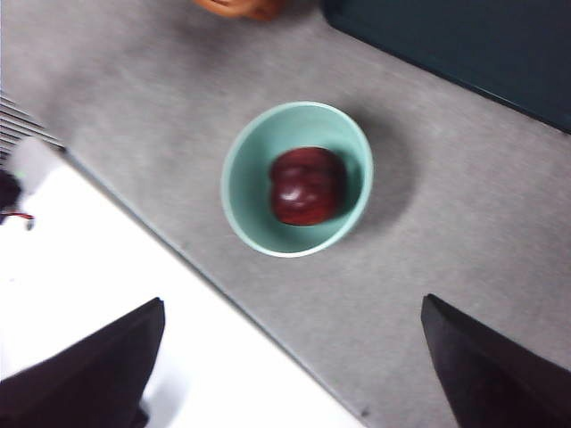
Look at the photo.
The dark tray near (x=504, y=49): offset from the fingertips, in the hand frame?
Right 16.1 centimeters, up 7.7 centimeters, forward 22.8 centimeters
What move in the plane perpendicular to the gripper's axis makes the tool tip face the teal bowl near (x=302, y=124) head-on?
Right 0.7 centimeters, up 2.1 centimeters
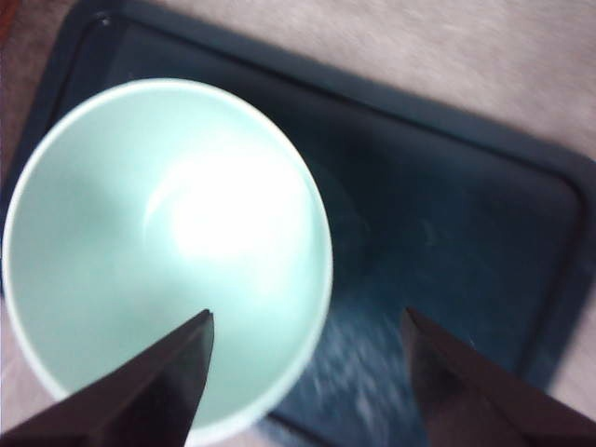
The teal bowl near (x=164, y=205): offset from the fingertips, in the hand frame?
Left 6.7 centimeters, up 0.8 centimeters, forward 8.2 centimeters
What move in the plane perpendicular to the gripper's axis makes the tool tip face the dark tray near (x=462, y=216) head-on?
Right 6.5 centimeters, up 1.1 centimeters
